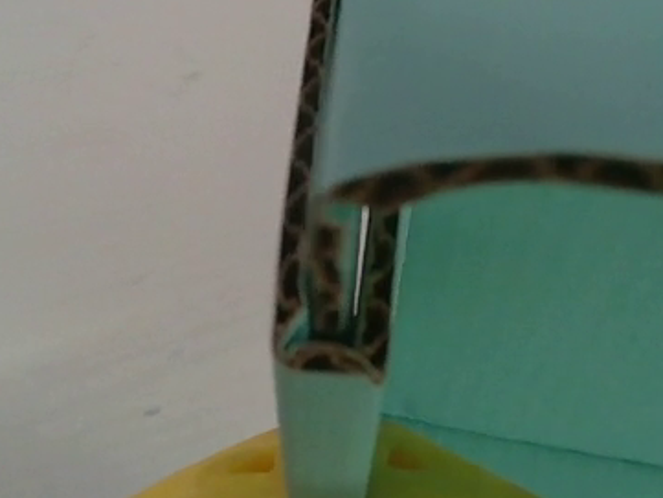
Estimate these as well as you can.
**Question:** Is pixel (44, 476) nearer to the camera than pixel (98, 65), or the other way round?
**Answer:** Pixel (44, 476).

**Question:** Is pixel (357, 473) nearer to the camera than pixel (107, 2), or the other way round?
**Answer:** Pixel (357, 473).

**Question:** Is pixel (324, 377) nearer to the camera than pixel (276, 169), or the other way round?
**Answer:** Pixel (324, 377).

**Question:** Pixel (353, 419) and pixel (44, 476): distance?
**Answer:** 15.8 cm.

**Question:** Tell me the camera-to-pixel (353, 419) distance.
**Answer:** 6.0 cm.

